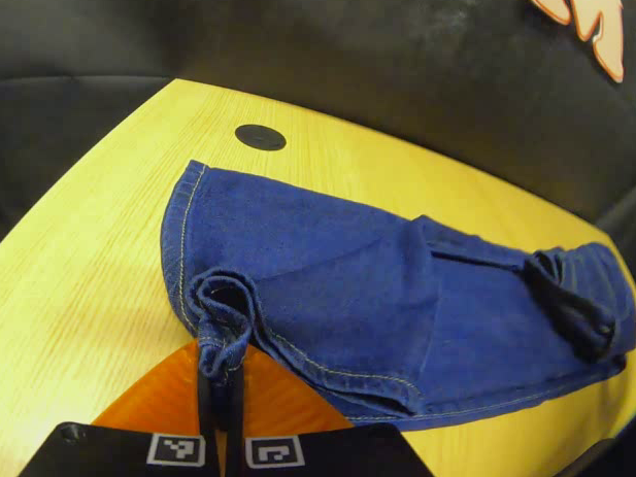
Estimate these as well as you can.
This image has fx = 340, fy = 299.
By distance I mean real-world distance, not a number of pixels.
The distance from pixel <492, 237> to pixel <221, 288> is 32.1 cm.
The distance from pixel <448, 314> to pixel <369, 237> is 8.7 cm.
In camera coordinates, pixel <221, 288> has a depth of 14.9 cm.
